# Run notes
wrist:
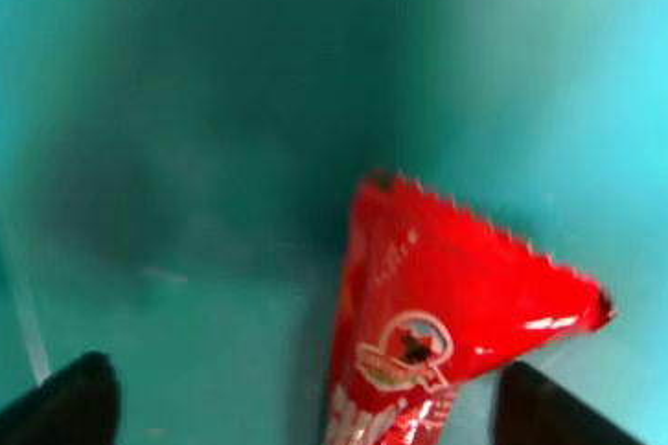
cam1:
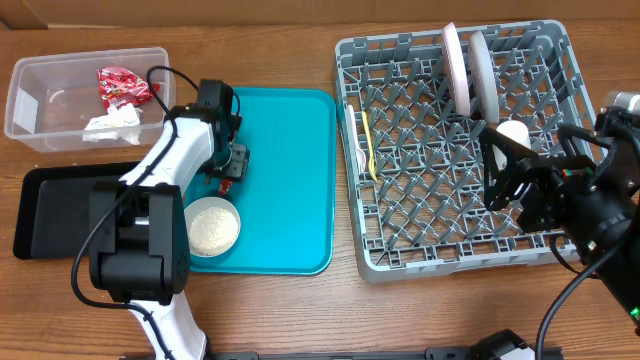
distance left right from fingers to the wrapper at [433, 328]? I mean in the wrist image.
right: 1.7 centimetres
